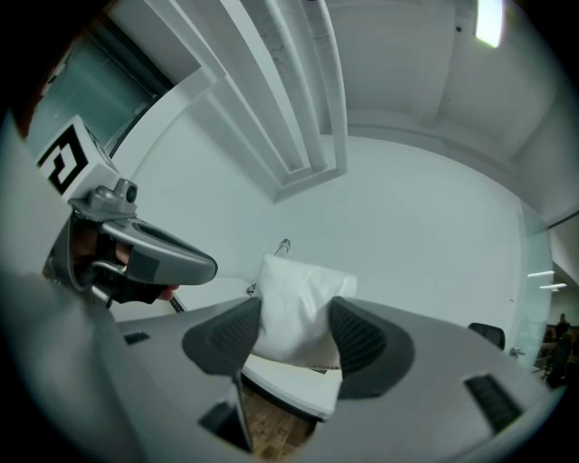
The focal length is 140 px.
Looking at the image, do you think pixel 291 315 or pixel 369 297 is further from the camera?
pixel 369 297

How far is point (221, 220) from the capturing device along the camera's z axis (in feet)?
2.53

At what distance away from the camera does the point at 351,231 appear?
2.660 ft

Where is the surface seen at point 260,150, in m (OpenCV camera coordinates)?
(-0.225, -0.568, 0.888)

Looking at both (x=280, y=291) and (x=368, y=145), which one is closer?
(x=280, y=291)

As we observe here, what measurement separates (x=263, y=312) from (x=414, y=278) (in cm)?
90.5

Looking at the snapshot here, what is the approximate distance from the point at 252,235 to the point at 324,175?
2.344 feet

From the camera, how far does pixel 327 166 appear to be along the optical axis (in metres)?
1.01

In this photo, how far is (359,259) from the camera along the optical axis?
74.8 centimetres

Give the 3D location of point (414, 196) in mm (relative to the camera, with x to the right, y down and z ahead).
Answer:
(818, -218, 710)

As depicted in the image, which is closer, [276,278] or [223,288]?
[276,278]

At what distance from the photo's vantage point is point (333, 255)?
2.663ft

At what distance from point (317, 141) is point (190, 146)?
0.78m

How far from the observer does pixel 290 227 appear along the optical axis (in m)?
0.97

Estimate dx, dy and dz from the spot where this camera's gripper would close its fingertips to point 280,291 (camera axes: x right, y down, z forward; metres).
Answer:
(-0.003, 0.000, 0.003)

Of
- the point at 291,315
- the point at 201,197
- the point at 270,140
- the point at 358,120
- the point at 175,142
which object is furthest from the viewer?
the point at 358,120

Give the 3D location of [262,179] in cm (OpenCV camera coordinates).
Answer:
(-21.5, -37.6, 97.9)

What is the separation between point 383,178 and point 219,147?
106.7 centimetres

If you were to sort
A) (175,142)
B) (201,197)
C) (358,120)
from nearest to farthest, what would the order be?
(175,142), (201,197), (358,120)

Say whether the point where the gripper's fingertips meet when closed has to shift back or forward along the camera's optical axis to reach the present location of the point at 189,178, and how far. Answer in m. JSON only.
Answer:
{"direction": "forward", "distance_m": 0.457}

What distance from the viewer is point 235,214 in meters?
0.85

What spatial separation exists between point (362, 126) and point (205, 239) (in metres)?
1.57

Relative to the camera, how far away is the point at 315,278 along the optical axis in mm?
113

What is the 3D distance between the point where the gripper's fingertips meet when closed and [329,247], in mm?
771

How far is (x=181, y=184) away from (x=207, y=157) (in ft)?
0.66

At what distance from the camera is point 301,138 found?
944mm

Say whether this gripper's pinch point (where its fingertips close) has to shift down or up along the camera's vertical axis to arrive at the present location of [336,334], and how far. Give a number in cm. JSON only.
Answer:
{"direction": "down", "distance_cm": 3.2}
